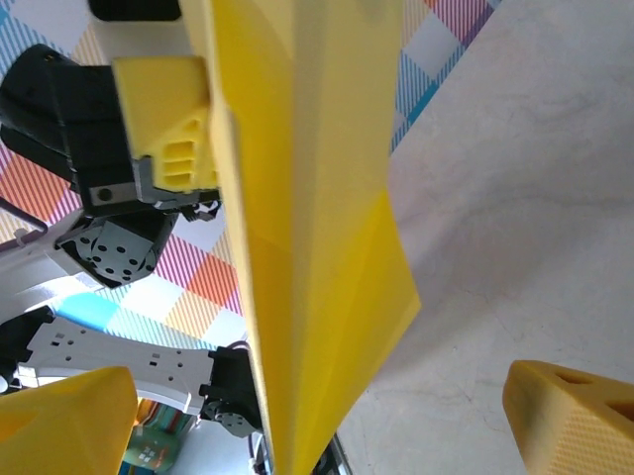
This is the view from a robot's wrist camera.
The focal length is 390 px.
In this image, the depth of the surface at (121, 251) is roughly 28.3cm.
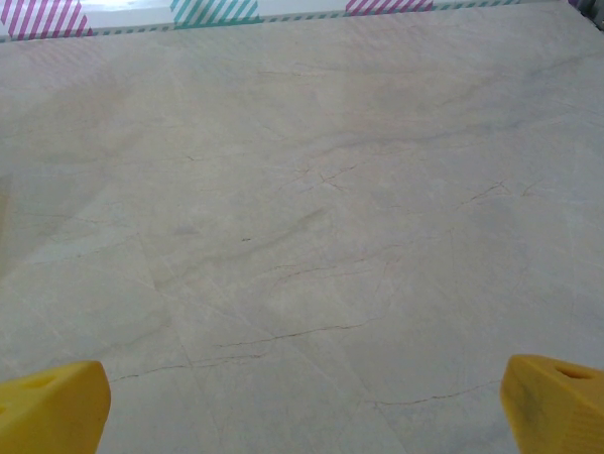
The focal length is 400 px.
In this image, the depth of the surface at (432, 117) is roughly 26.9cm.
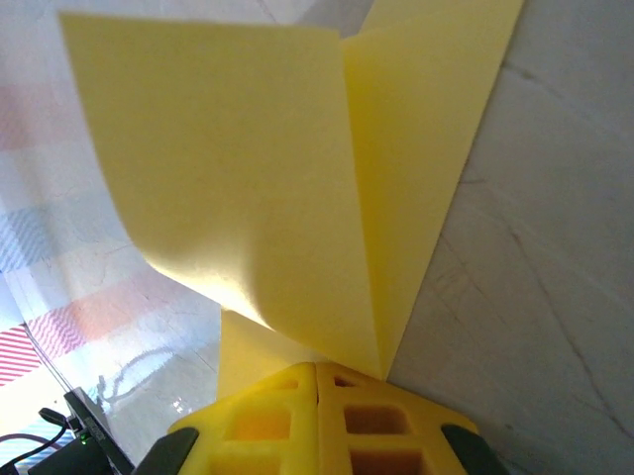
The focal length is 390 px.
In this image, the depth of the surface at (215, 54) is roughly 7.0cm.
